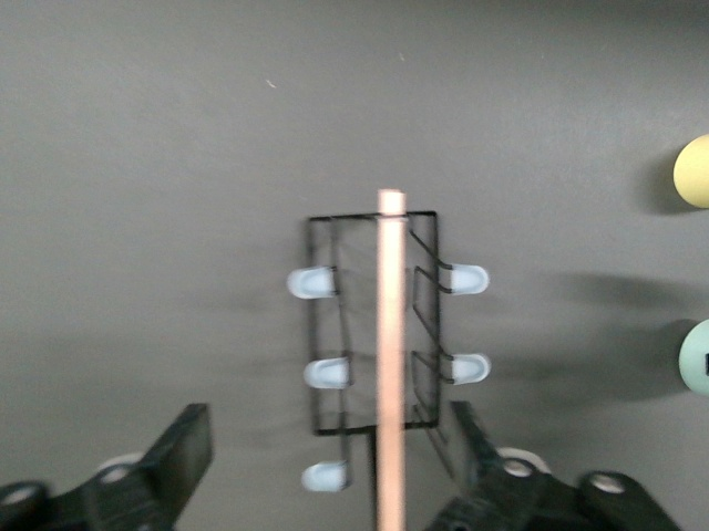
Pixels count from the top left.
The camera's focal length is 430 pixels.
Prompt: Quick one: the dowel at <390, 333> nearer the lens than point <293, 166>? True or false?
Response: True.

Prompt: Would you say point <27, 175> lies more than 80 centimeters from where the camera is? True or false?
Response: False.

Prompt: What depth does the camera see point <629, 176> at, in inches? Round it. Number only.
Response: 18

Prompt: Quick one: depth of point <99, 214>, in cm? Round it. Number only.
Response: 43

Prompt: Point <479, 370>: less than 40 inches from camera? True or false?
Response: True.

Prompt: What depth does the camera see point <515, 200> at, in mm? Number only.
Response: 447

